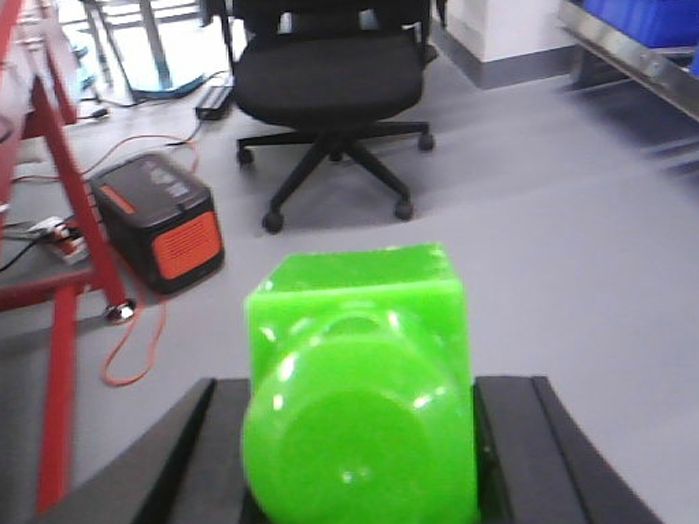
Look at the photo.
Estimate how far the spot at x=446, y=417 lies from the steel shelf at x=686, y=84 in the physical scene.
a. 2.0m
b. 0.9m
a
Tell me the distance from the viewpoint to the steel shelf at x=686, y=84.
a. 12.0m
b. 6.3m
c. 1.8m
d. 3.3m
c
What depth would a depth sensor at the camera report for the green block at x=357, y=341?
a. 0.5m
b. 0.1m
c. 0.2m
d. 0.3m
b
